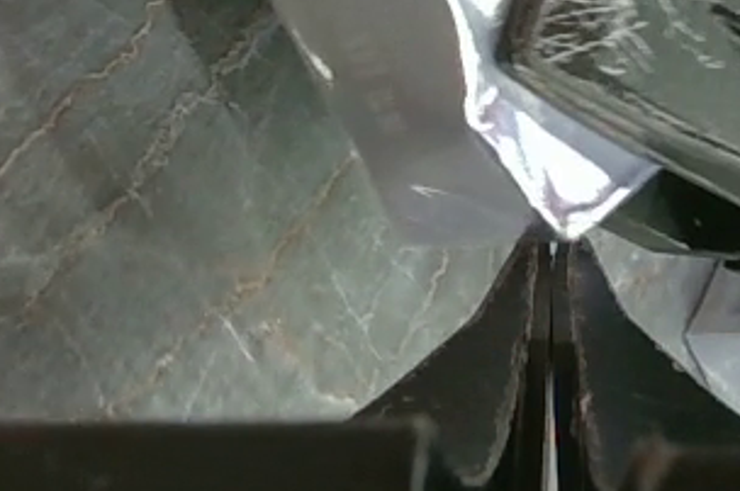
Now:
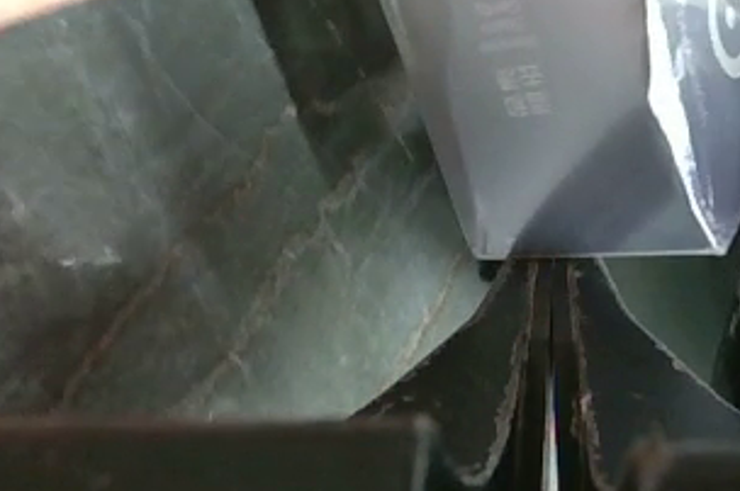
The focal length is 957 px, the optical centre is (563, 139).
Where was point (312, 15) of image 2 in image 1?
out of view
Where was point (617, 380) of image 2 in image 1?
on the gripper
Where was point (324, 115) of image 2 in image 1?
out of view
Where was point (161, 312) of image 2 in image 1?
[55, 151]
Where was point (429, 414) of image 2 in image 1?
on the gripper
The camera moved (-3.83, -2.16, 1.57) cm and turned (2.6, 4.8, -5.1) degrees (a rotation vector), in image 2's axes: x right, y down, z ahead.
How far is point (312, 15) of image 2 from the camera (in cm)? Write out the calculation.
Same point in image 1: out of view, so can't triangulate
Depth by eye ~ 15.3 cm
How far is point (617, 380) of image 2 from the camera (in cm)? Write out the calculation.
Same point in image 1: it moves with the camera, so can't triangulate
Depth by eye ~ 8.9 cm
